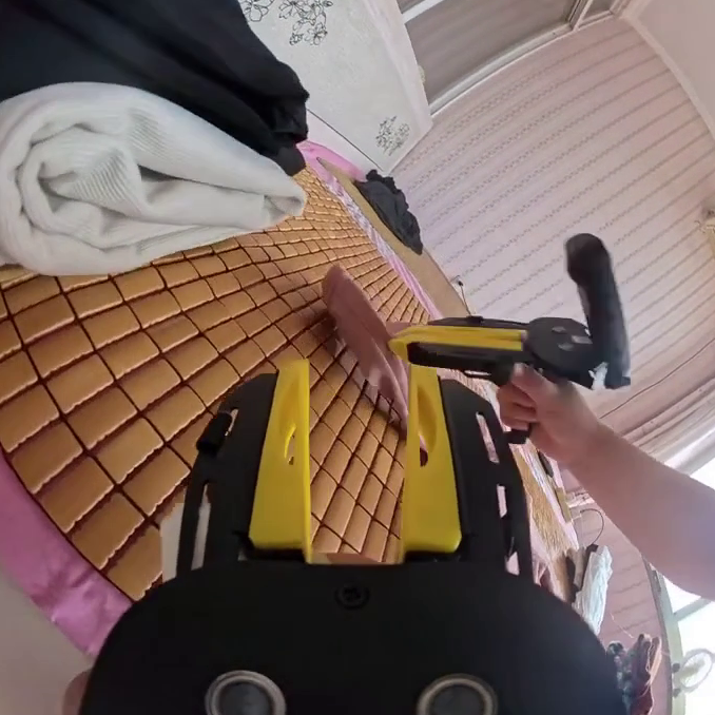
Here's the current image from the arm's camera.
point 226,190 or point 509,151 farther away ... Point 509,151.
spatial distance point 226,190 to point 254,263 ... 15.3cm.
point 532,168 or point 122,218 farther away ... Point 532,168.
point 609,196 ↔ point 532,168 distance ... 53.0cm.
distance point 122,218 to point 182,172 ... 4.1cm.
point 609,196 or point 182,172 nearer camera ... Point 182,172.
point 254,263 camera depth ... 32.9cm.
